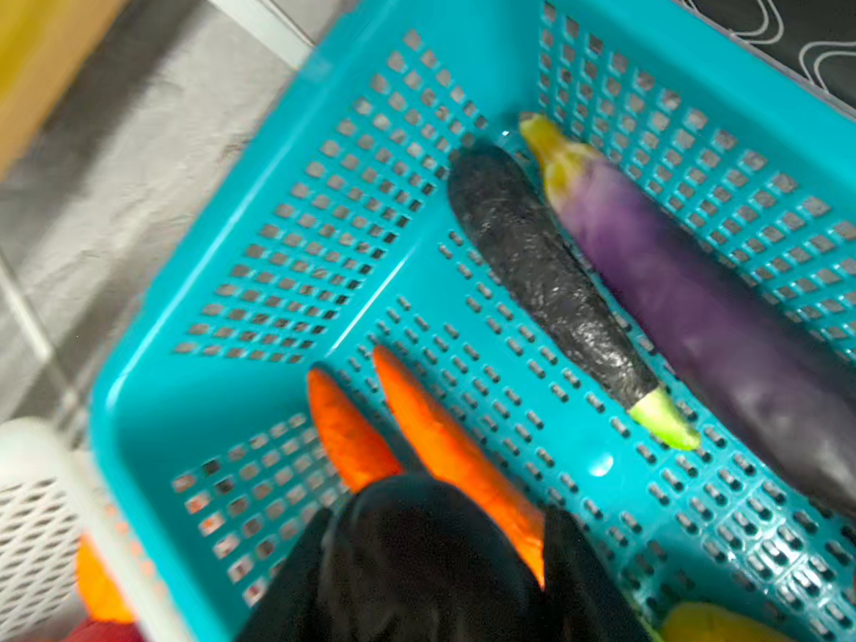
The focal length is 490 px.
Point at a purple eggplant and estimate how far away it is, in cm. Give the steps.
Position in the image: (813, 418)
Edge pixels: (681, 378), (753, 292)
Apparent size = √((753 − 681)² + (378 − 292)²) = 112 px
Actual size ≈ 4.3 cm
Depth = focal length × actual size / apparent size = 490 × 4.3 / 112 = 18.8 cm
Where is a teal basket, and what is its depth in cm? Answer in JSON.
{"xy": [323, 262], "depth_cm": 24.0}
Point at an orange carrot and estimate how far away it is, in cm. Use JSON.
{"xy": [455, 461], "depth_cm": 23.8}
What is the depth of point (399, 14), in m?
0.183
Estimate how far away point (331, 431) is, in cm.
26.0
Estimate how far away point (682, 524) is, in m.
0.226
